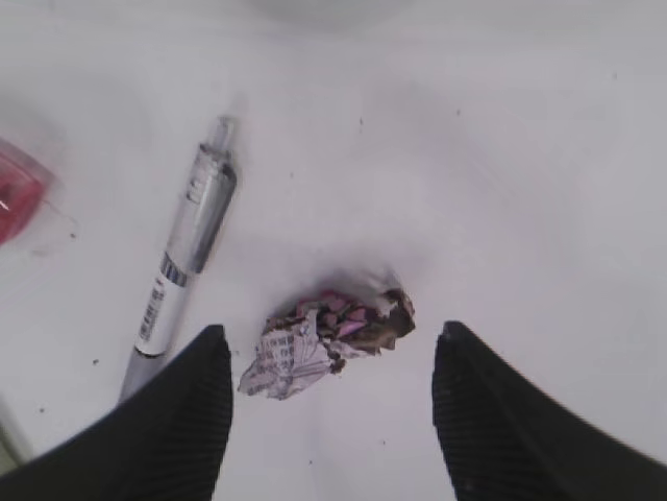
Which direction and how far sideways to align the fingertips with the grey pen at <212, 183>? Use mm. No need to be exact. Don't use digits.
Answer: Thirty-nine millimetres to the left
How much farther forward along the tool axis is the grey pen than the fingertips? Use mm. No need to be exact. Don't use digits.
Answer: Sixty-six millimetres
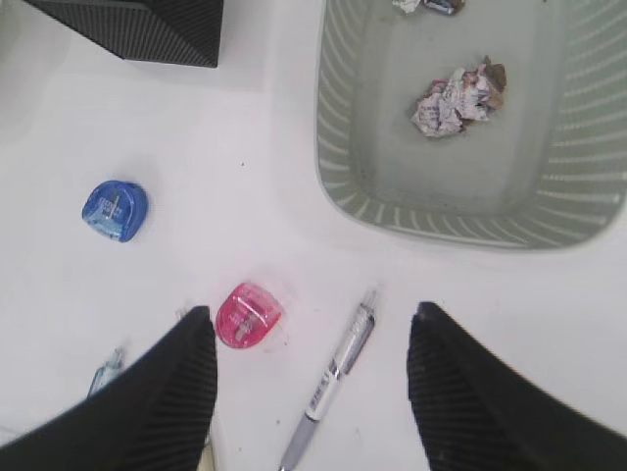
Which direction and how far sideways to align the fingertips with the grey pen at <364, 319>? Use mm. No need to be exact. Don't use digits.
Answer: Thirty-eight millimetres to the right
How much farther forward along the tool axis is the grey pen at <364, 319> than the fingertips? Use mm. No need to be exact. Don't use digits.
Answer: One hundred sixty-one millimetres
